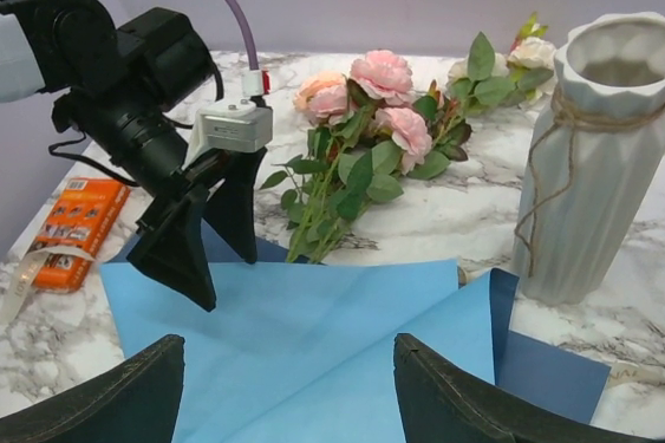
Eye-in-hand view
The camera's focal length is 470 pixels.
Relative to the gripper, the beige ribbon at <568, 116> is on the right.
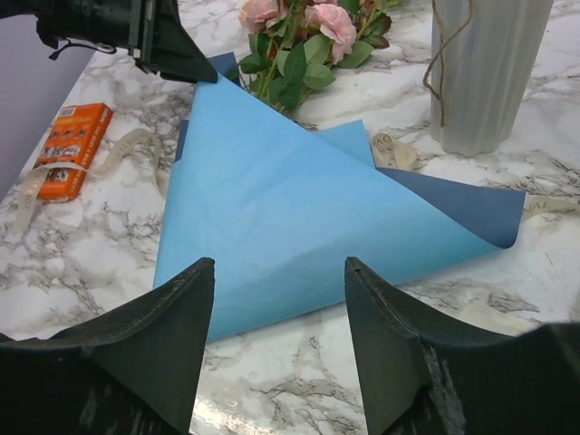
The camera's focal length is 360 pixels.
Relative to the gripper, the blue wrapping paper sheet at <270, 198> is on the left.
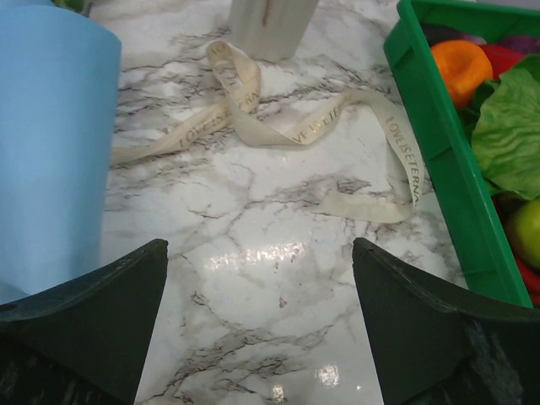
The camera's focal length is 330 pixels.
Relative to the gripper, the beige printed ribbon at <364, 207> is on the right.
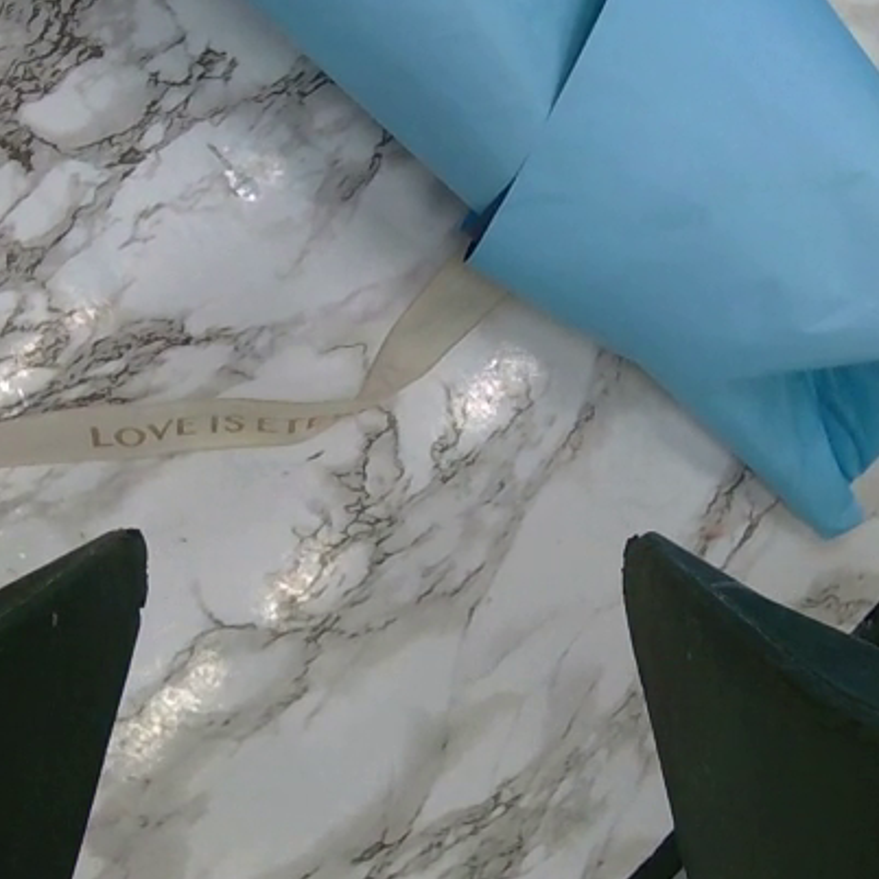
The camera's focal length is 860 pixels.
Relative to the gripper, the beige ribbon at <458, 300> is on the right.
